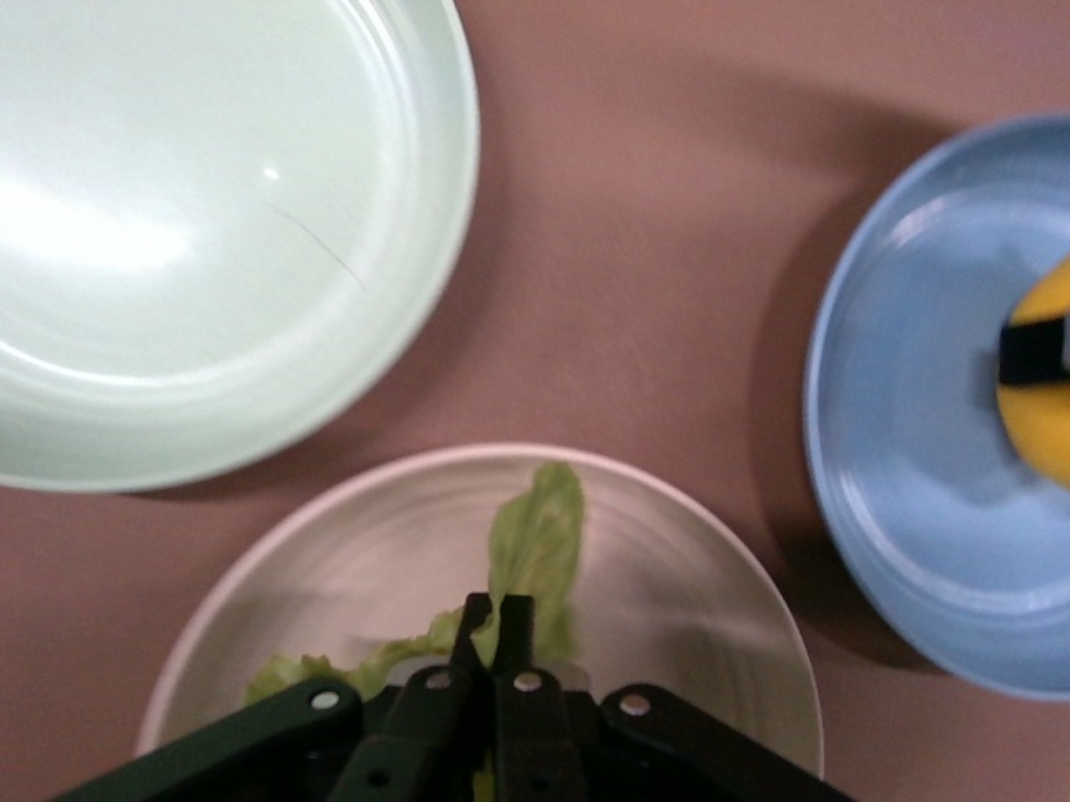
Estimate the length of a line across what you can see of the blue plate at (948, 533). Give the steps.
Real span: about 16.6 cm
Edge pixels: (937, 147), (937, 662)
Apparent span = 662 - 147 = 515 px
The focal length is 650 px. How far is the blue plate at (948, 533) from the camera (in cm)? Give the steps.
Distance = focal length * real span / apparent span = 650 * 16.6 / 515 = 21.0 cm
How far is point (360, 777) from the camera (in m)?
0.088
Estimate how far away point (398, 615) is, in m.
0.194
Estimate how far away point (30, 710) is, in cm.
18.6
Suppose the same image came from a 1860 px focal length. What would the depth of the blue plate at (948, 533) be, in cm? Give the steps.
Distance = focal length * real span / apparent span = 1860 * 16.6 / 515 = 60.0 cm
